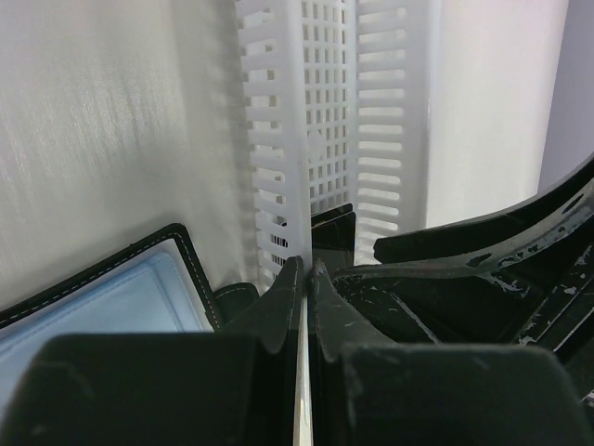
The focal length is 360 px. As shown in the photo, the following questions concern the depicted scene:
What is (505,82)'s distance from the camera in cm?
36.0

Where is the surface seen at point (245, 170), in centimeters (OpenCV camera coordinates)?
(-2.6, -2.4, 16.7)

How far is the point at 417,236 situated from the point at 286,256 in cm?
8.5

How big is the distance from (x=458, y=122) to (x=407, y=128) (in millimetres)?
142

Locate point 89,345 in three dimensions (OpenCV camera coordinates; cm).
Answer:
(-2.0, 1.1, 3.4)

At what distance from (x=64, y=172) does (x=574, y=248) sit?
15.8 centimetres

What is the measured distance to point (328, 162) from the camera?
19.6 cm

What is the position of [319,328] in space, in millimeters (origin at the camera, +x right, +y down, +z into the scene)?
(4, 23, 80)

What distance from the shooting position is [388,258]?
0.216 meters

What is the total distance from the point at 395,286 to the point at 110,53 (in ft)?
0.454

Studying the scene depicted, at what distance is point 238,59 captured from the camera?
152 millimetres

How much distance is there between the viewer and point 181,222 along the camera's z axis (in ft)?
0.494

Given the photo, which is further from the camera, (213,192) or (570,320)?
(213,192)

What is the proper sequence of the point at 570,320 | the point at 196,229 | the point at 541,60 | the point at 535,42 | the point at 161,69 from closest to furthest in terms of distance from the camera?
the point at 570,320 → the point at 161,69 → the point at 196,229 → the point at 535,42 → the point at 541,60

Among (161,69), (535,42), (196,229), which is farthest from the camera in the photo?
(535,42)

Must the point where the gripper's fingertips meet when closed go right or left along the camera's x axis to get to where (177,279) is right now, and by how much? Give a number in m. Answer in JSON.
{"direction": "left", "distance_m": 0.051}

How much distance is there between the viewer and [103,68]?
0.119m

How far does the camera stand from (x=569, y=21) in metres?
0.475

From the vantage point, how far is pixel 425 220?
207 millimetres

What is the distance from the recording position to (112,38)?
11.9cm

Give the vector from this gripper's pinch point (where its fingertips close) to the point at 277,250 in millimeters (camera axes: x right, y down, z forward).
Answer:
(-12, -7, 11)

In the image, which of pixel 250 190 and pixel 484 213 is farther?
pixel 484 213

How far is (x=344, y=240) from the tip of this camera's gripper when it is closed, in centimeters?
6.4

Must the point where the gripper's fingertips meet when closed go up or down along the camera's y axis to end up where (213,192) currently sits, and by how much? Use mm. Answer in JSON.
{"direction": "up", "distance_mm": 33}

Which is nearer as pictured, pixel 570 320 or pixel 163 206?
pixel 570 320

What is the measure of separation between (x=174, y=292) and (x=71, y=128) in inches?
2.75

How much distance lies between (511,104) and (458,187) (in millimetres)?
132
